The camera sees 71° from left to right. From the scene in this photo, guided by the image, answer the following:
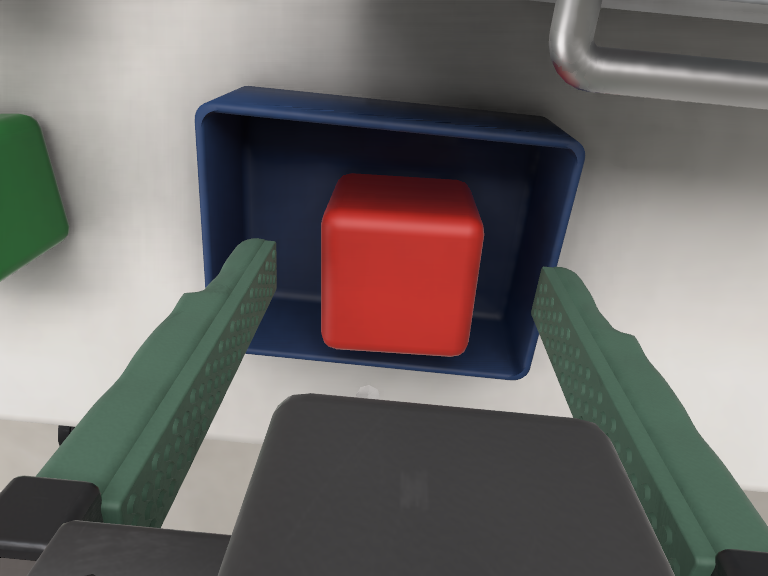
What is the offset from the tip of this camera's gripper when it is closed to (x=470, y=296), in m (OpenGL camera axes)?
(0.021, -0.006, -0.008)

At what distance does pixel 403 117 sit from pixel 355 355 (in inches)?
3.45

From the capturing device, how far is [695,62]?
123 millimetres

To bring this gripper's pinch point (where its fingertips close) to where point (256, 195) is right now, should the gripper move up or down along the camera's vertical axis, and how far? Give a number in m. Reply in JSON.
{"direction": "up", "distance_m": 0.034}

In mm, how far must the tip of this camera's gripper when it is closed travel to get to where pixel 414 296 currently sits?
10

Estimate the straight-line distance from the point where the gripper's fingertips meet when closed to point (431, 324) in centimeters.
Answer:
2.1

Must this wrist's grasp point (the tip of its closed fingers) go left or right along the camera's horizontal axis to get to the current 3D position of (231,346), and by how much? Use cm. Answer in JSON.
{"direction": "left", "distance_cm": 4.2}

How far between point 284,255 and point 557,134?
0.12 m

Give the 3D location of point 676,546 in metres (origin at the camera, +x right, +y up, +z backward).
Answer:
(0.044, -0.039, -0.081)

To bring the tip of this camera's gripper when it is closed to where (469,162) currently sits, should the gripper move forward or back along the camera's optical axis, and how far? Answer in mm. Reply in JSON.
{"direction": "forward", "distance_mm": 40}

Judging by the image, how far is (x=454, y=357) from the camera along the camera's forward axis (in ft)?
0.69

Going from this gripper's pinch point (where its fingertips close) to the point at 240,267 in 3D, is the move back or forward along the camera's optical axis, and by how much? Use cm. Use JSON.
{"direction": "back", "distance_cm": 2.4}

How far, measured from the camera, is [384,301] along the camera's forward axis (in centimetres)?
17.7

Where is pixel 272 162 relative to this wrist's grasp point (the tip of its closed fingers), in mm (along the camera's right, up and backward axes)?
(-51, 46, -43)

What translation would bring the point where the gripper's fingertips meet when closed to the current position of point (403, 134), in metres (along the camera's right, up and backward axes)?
(0.000, 0.055, -0.036)

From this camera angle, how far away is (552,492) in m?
0.04

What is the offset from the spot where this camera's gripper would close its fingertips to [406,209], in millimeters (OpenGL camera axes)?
(0, 22, -2)

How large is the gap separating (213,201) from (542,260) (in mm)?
114

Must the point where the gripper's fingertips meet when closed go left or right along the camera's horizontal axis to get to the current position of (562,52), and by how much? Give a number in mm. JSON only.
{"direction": "right", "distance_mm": 34}

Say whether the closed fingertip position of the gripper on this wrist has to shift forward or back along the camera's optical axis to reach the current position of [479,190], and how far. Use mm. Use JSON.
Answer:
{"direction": "forward", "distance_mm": 45}
